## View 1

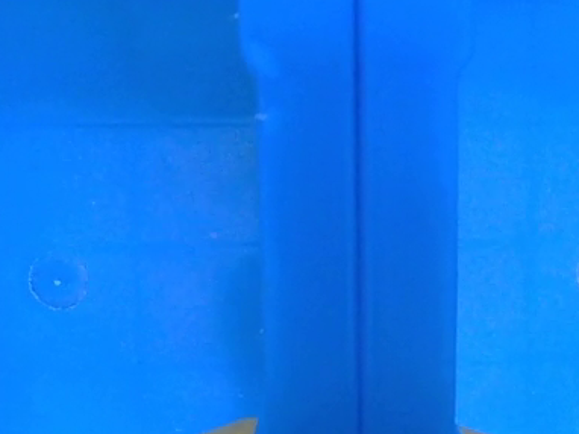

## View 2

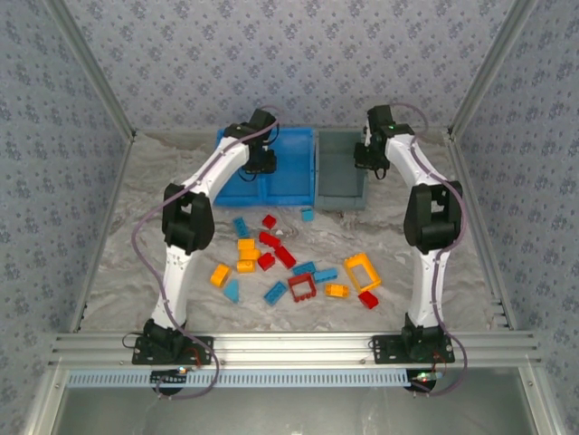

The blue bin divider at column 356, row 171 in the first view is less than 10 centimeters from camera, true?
yep
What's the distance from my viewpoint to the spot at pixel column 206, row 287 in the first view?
about 11.4 centimeters
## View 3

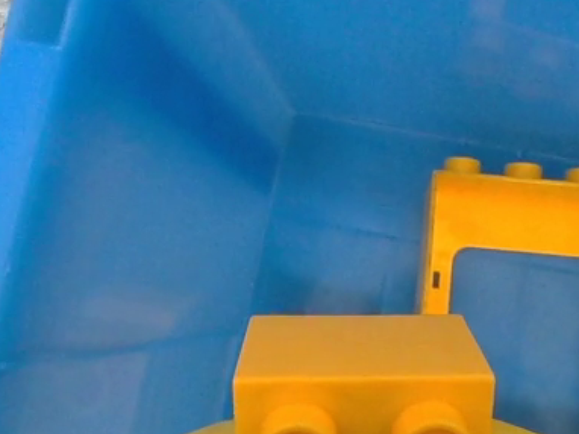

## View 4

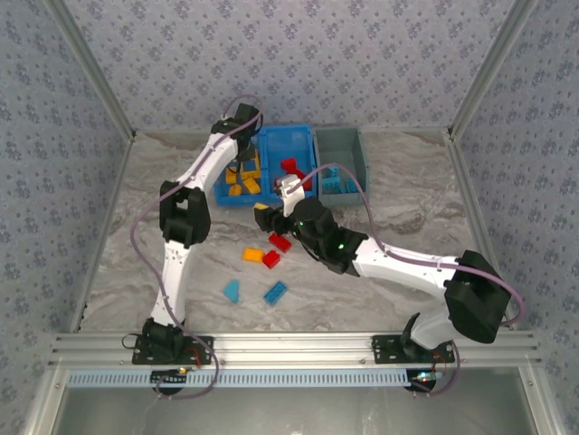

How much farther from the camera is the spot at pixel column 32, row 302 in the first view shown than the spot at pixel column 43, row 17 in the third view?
2.3 centimeters
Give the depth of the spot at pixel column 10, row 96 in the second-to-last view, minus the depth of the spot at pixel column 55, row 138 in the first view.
-2.3 centimeters
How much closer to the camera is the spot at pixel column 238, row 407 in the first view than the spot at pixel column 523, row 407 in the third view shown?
4.9 centimeters
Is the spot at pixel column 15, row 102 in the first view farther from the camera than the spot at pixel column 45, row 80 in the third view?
yep
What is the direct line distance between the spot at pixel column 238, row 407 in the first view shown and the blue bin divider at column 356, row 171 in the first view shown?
about 7.3 centimeters
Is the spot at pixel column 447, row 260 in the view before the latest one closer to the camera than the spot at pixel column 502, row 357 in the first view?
nope
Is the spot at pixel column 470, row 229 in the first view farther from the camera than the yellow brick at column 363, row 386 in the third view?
yep
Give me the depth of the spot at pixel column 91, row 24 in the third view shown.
about 9.6 centimeters
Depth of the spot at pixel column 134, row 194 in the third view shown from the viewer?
about 11.5 centimeters
